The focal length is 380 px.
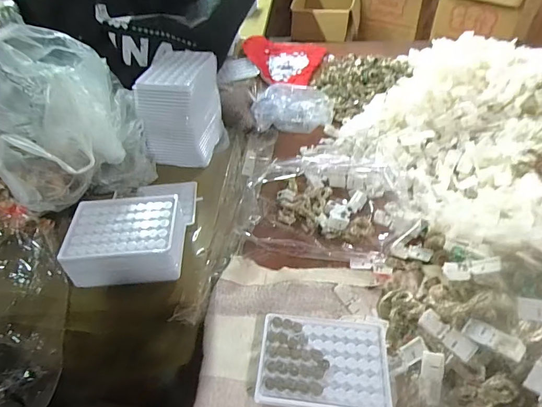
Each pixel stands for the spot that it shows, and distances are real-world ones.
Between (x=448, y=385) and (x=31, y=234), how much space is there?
1.681ft

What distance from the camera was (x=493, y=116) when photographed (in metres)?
0.739

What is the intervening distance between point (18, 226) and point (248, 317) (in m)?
0.305

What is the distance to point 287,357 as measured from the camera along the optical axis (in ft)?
1.337

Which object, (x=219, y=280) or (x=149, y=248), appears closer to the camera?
(x=149, y=248)

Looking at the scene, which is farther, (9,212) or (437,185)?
(437,185)

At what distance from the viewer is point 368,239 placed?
563 mm

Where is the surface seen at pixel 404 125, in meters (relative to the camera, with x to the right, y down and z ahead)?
(0.246, -0.145, 0.722)

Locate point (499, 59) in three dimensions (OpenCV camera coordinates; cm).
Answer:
(45.8, -28.9, 79.1)

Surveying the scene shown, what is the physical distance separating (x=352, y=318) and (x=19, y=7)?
0.691 metres

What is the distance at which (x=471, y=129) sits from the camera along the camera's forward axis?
0.717 meters

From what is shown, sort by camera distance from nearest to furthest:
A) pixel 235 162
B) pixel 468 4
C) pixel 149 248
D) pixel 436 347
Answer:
pixel 436 347 < pixel 149 248 < pixel 235 162 < pixel 468 4

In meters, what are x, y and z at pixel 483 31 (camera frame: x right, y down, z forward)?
(1.194, -0.965, 2.209)

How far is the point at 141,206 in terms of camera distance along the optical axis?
0.501 m

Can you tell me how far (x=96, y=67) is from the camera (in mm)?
519

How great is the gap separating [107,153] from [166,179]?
118mm

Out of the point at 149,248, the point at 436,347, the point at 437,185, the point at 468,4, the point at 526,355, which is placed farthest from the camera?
the point at 468,4

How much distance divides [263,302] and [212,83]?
14.66 inches

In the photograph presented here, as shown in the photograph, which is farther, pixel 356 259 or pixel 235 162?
pixel 235 162

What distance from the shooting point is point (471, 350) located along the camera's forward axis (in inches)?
15.12

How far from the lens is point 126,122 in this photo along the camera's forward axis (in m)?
0.594

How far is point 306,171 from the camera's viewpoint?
2.228 ft

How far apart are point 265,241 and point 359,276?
5.49 inches
